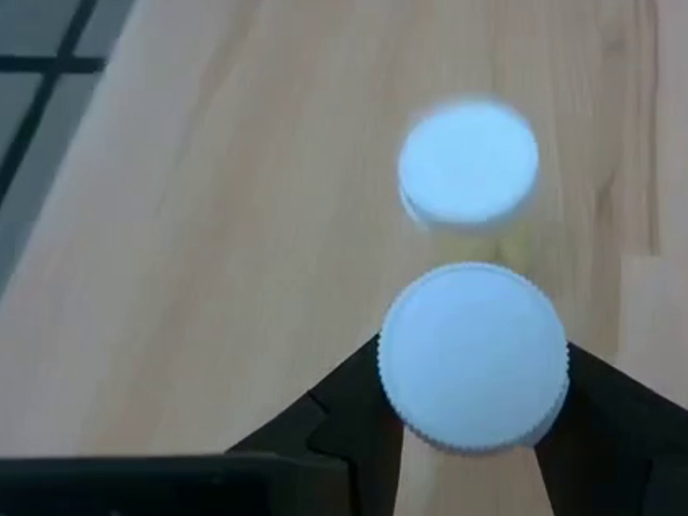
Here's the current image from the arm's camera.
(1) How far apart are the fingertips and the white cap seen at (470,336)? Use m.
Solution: 0.037m.
